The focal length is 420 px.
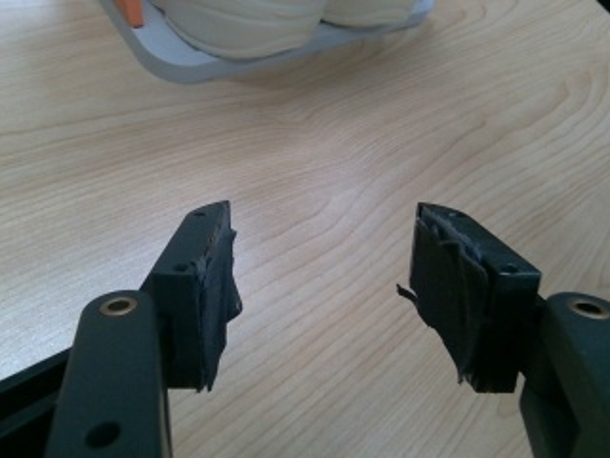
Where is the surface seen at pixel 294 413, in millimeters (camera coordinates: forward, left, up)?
(162, 4, -72)

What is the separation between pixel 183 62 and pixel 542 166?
25.3 centimetres

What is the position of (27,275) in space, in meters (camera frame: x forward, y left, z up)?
(0.146, 0.102, -0.017)

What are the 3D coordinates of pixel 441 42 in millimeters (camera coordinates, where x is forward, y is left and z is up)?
(327, -106, 145)

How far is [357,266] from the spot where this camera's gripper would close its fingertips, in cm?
9.6

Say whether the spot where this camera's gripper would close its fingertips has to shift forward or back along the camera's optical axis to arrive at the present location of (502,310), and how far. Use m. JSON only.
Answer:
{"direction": "back", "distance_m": 0.036}

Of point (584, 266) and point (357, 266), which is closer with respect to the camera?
point (357, 266)

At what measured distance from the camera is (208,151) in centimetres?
20.0

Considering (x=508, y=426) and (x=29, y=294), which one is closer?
(x=29, y=294)

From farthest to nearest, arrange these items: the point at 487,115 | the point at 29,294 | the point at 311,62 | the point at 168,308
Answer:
the point at 487,115
the point at 311,62
the point at 29,294
the point at 168,308

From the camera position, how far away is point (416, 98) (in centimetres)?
28.2

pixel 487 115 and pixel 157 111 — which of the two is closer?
pixel 157 111

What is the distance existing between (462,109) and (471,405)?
19.7cm

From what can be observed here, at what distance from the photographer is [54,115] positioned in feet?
0.58

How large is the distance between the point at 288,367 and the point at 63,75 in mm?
168

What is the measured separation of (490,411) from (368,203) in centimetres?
11.5

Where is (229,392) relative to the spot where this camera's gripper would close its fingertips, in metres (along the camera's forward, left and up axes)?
(0.044, 0.032, -0.060)

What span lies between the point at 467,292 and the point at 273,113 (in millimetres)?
171

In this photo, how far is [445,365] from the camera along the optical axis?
0.20 m

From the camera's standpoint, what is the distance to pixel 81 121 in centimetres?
18.1

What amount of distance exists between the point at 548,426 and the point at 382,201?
167 mm

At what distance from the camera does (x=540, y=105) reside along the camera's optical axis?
34.0cm

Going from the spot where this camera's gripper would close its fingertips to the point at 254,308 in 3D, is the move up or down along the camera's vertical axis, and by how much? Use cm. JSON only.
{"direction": "down", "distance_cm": 3.1}

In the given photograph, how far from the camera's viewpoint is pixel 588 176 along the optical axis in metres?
0.32

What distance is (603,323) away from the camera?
0.07 meters

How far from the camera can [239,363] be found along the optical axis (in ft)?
0.53

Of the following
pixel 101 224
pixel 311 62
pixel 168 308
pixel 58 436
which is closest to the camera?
pixel 58 436
